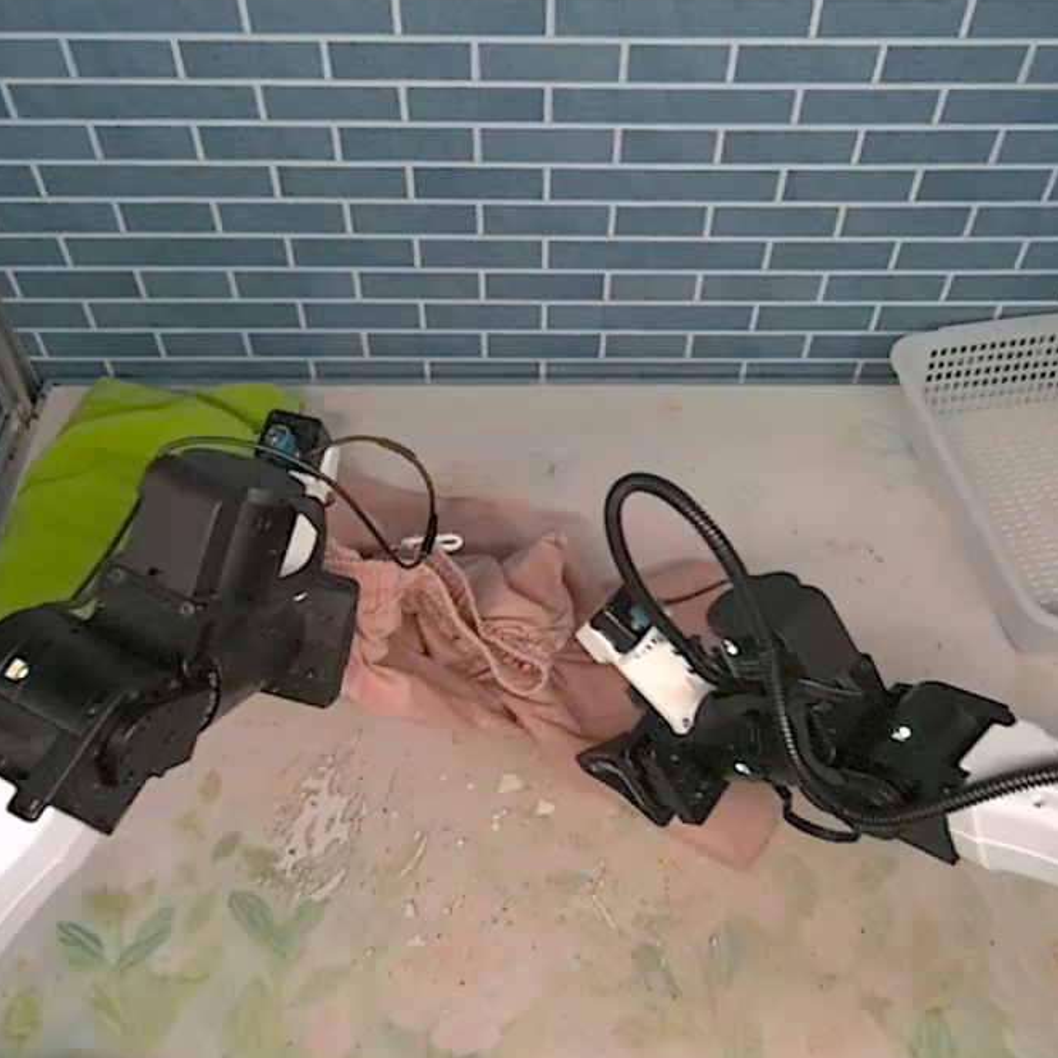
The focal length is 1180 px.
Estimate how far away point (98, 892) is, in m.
0.899
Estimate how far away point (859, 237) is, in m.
1.146
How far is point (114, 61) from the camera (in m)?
1.004
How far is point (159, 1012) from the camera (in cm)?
84.4
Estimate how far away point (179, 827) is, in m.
0.937
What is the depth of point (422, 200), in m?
1.113
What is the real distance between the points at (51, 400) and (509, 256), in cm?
52.2
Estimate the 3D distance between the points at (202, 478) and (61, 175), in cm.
73.0
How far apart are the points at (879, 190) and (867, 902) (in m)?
0.632
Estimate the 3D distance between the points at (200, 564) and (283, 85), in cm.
65.7
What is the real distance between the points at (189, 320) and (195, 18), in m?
0.340
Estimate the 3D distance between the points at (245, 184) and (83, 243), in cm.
18.6
